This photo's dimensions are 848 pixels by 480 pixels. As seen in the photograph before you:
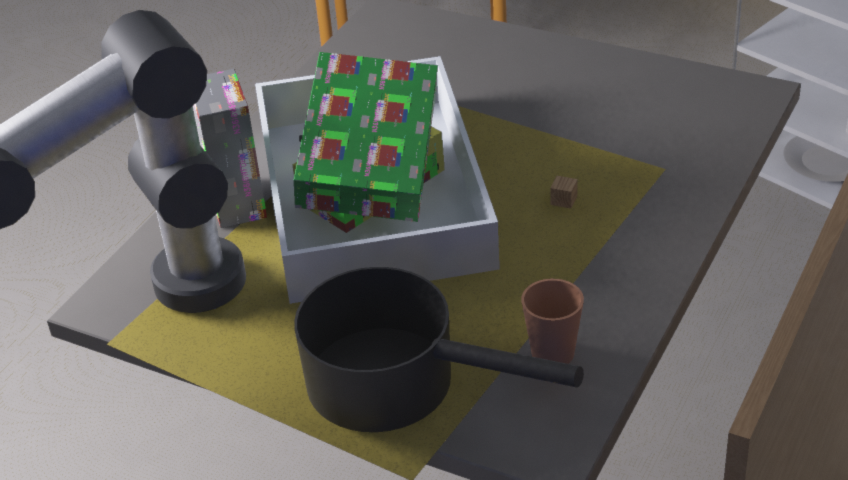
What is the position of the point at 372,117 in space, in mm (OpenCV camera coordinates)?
(-64, -153, 1801)

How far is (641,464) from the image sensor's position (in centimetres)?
257.7

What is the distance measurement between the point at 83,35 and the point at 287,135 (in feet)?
6.581

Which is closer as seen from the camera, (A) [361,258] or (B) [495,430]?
(B) [495,430]

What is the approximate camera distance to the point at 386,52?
2179mm

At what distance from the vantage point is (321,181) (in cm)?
174.2

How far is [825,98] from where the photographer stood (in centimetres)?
313.7

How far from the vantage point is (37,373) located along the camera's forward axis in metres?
2.857

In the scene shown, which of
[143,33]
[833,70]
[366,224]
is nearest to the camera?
[143,33]

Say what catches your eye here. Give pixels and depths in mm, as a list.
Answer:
- block [564, 192]: 1847 mm

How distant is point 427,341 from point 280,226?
0.233 meters

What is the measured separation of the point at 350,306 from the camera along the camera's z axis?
5.488 ft

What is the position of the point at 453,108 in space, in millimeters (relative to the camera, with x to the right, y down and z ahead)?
(39, -175, 1919)

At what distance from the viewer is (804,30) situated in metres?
3.083

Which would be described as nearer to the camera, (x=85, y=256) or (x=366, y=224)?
(x=366, y=224)

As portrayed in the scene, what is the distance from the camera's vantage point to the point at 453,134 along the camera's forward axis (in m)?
1.953

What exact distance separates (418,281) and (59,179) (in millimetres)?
1924

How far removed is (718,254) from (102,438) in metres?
1.295
